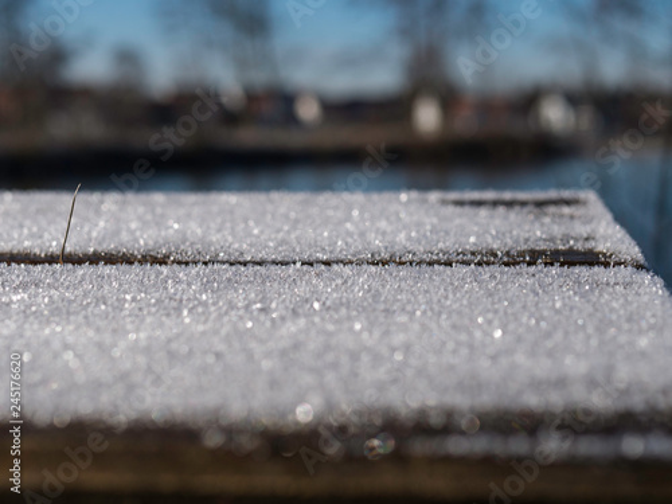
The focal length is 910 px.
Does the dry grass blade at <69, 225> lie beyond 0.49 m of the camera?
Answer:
No.
